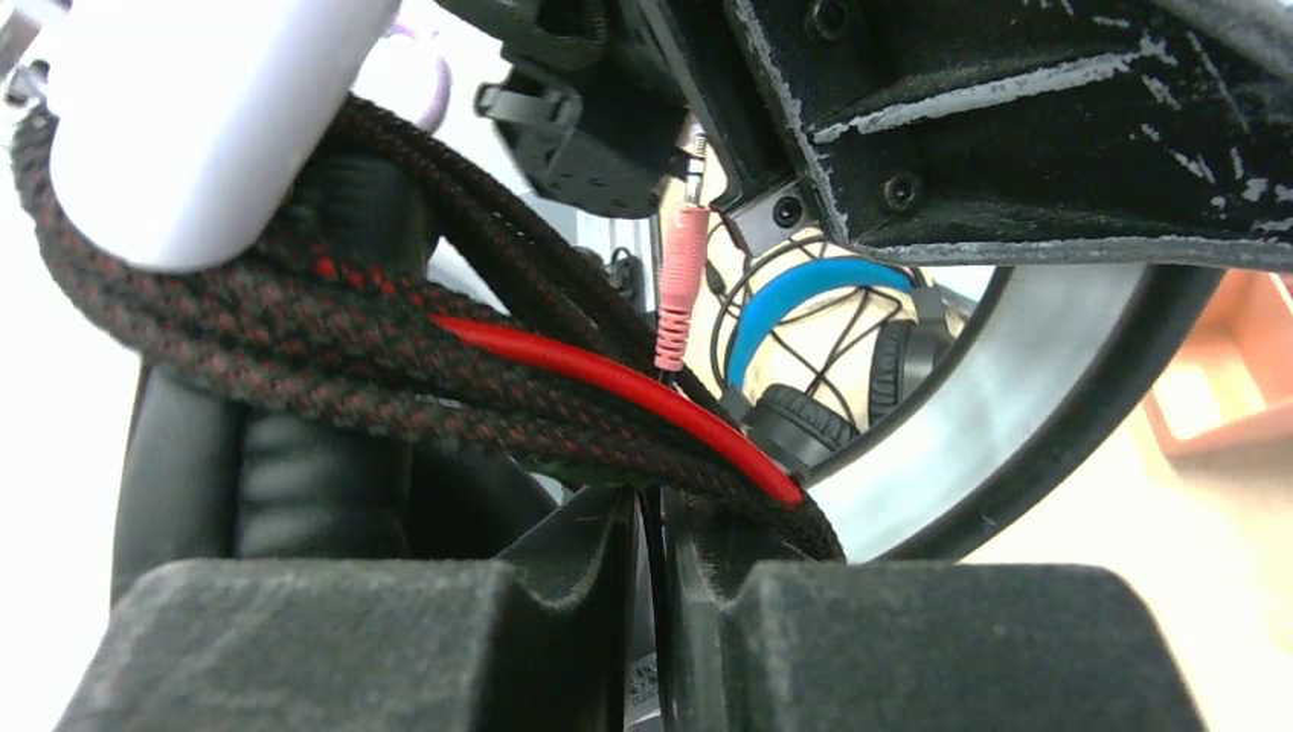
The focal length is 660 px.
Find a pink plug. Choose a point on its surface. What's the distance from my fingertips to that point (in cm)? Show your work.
Where the fingertips would meet: pixel (651, 444), depth ≈ 15.0 cm
Pink plug: pixel (685, 240), depth ≈ 10.5 cm
Ahead = object depth - fingertip depth = 10.5 - 15.0 = -4.5 cm
Right of the fingertips ≈ 0.6 cm
Down from the fingertips ≈ -3.7 cm
Total distance = √(ahead² + right² + down²) = √((-4.5)² + 0.6² + (-3.7)²) = 5.9 cm
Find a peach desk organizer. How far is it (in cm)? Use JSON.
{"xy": [1246, 365], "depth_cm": 41.8}
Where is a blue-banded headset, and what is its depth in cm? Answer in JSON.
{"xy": [801, 433], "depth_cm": 44.4}
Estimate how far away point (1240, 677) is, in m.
0.373
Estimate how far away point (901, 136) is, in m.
0.109
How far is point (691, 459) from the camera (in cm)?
9.3
